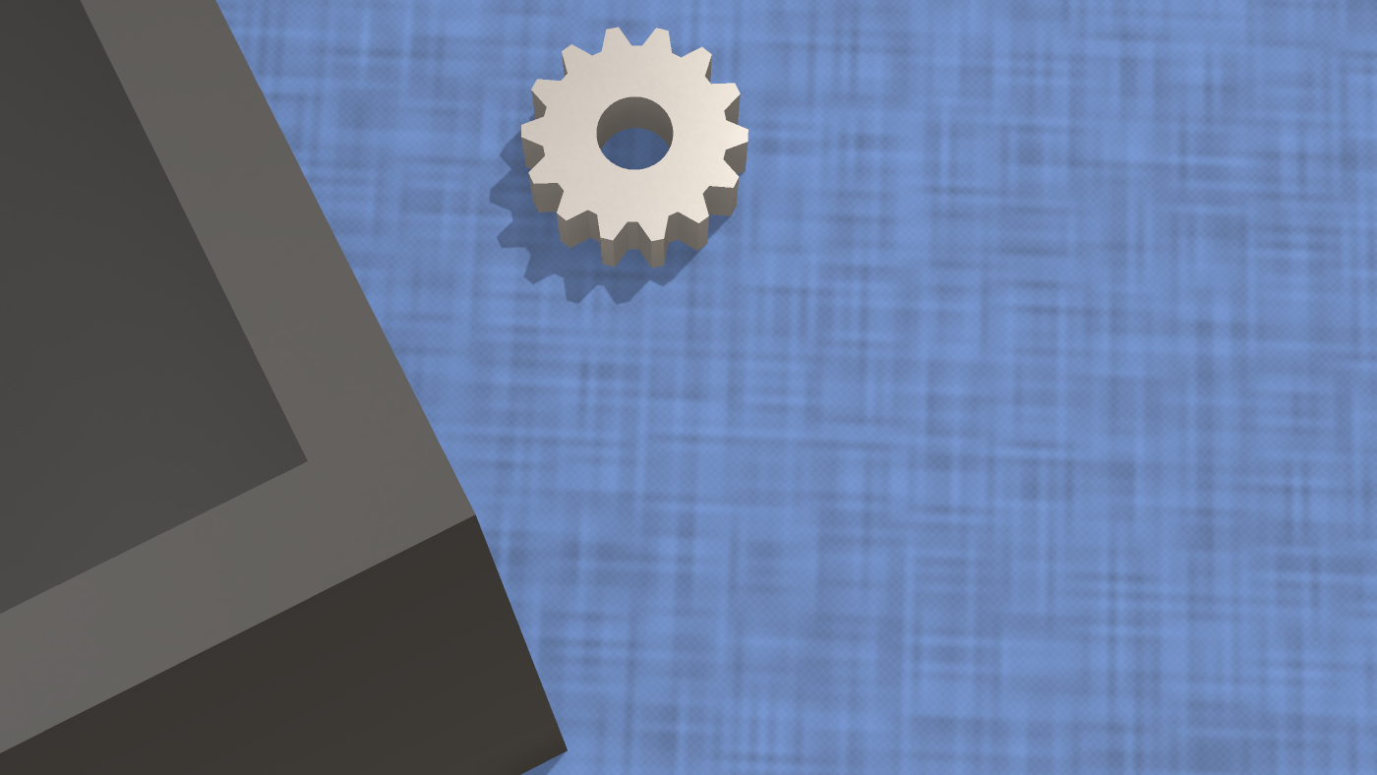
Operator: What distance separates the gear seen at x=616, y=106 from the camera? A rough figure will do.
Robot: Somewhere near 45 cm.
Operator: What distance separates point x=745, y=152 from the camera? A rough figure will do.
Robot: Somewhere near 46 cm.
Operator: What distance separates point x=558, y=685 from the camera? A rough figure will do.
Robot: Somewhere near 45 cm.
